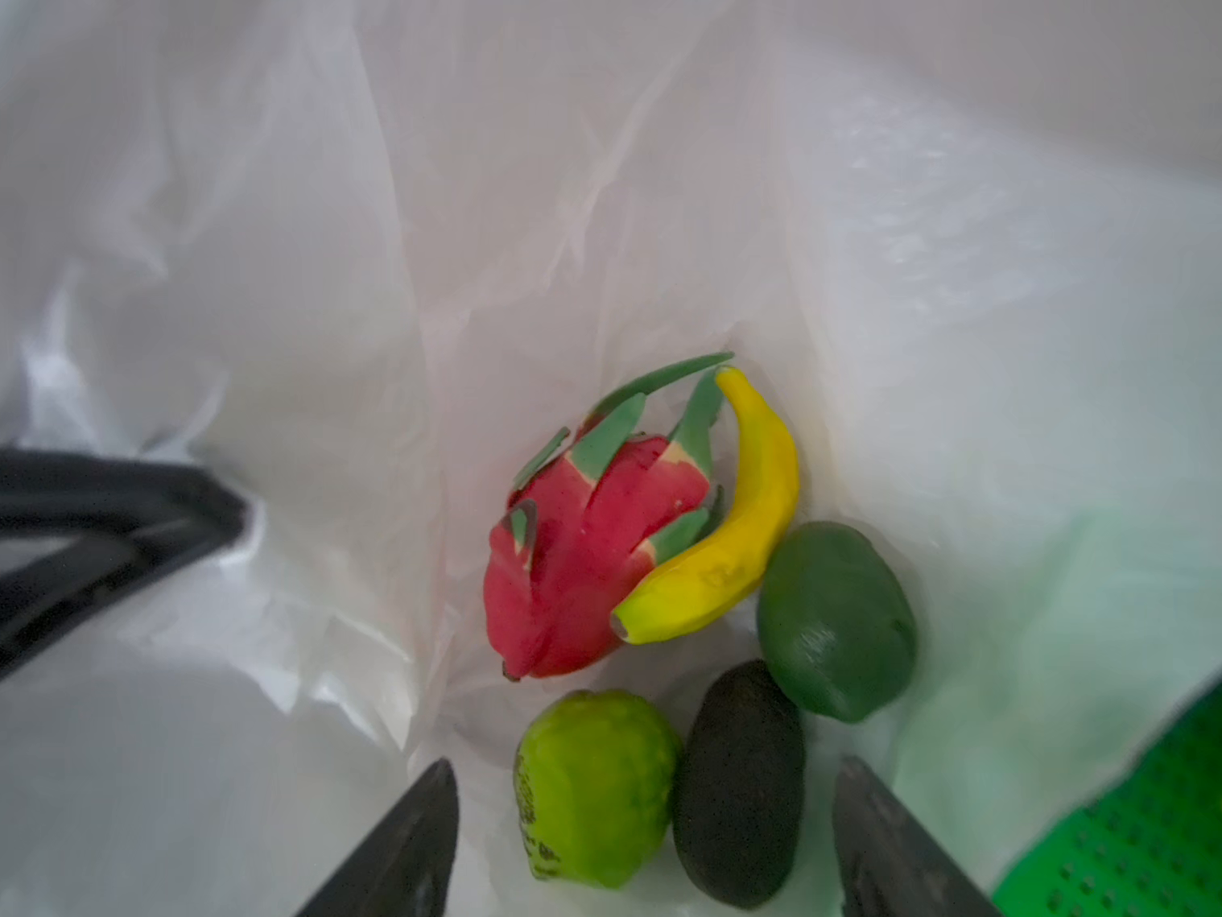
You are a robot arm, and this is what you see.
I'm curious how wide the green avocado @ [832, 621] is. Reply in plain English.
I'd say 61 mm.
What is the true 3D distance from the bumpy light-green fruit @ [595, 786] to the green avocado @ [832, 621]? Reply in plain English.
Looks like 112 mm.
Tell me how far into the scene the green avocado @ [832, 621] sits, measured from the camera. Reply in plain English.
That's 212 mm.
What's the bumpy light-green fruit @ [595, 786]'s width? Reply in plain English.
66 mm or so.
i need the depth for the bumpy light-green fruit @ [595, 786]
Reply in plain English.
Close to 215 mm.
Estimate, in the real 3D scene, the distance from the banana @ [728, 537] to the dragon fruit @ [579, 569]. Reply in plain English.
Straight line: 70 mm.
What depth does the camera see the banana @ [728, 537] at? Reply in plain English.
That's 251 mm.
